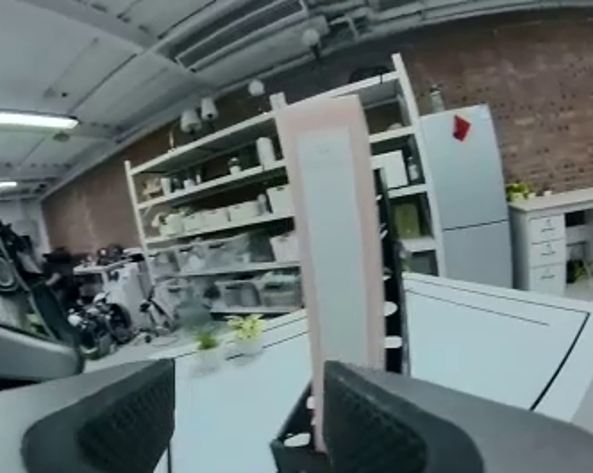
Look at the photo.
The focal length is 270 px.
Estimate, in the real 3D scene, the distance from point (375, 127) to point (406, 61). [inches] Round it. 29 inches
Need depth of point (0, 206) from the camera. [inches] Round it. 129 inches
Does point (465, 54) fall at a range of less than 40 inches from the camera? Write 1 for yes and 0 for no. 0
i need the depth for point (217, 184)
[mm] 2444 millimetres
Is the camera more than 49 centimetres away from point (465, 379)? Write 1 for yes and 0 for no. 0
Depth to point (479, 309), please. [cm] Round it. 55 centimetres
